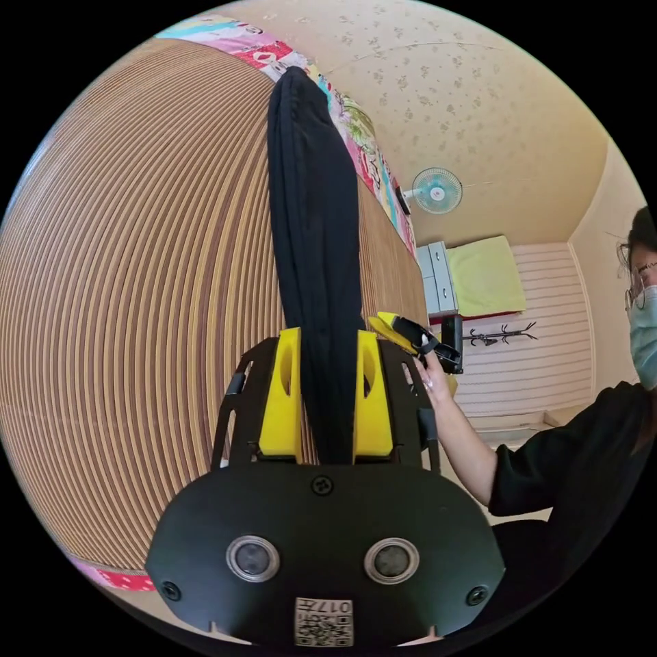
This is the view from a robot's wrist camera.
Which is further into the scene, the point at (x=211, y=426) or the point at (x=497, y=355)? point at (x=497, y=355)
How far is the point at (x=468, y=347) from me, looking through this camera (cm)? 230.3
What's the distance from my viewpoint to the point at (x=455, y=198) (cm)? 105.0
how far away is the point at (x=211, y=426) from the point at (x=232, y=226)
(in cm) 20.3
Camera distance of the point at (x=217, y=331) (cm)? 16.0
